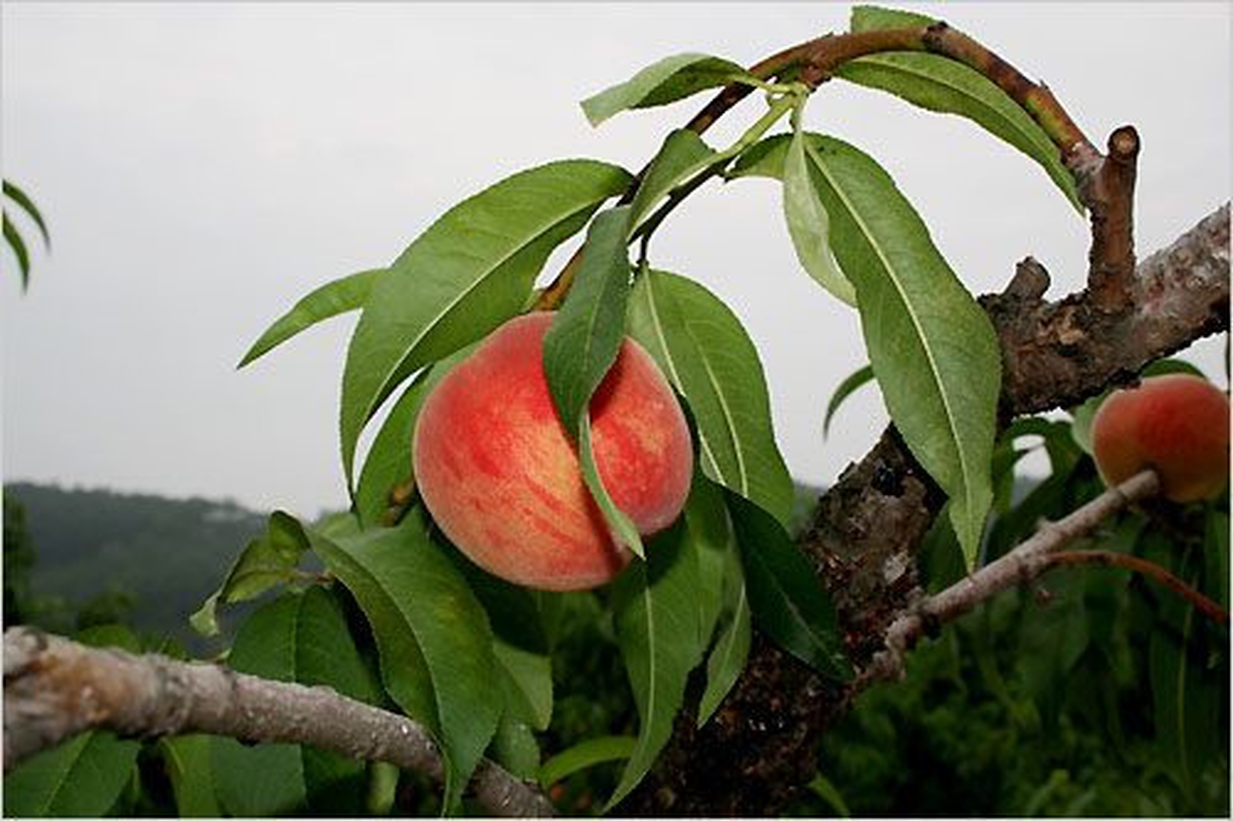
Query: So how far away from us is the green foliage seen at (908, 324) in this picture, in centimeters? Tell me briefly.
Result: Maybe 43.8 cm.
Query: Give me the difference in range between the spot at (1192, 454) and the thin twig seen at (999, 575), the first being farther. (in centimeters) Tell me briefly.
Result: Around 12.7 cm deeper.
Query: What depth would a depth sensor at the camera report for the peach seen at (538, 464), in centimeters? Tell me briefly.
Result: Around 44.4 cm.
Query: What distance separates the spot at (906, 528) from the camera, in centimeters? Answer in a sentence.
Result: The spot at (906, 528) sits about 50.4 cm away.
